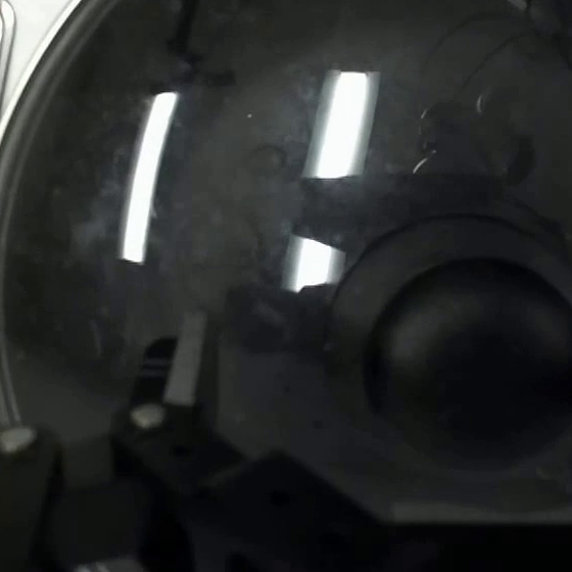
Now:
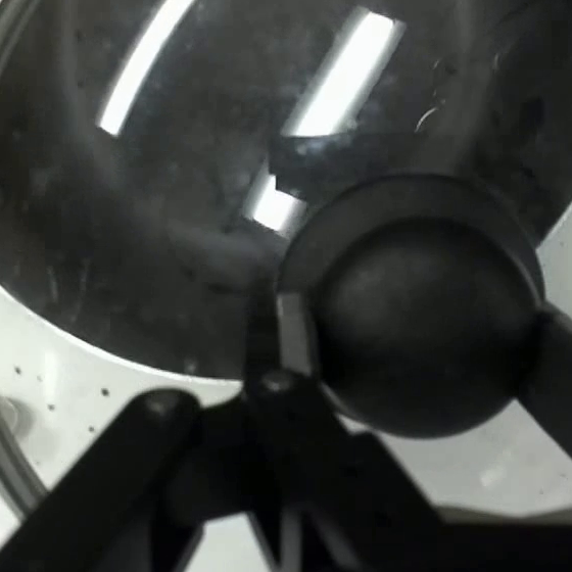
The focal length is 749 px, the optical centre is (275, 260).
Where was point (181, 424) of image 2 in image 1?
on the gripper
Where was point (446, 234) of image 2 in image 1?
moved
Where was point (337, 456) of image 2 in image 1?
on the gripper
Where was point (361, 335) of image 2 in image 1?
moved
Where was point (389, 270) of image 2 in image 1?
moved
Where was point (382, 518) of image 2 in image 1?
on the gripper
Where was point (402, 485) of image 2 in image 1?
on the gripper
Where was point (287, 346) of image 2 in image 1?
on the gripper
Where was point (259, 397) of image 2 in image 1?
on the gripper
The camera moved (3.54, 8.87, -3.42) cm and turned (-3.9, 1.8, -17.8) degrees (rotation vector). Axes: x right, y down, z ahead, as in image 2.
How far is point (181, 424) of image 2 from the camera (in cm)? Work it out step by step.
Match in image 1: it moves with the camera, so can't triangulate
Depth by eye: about 11.3 cm
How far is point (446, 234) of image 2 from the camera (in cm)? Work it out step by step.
Match in image 1: it moved, so can't triangulate
Depth by eye: about 16.3 cm
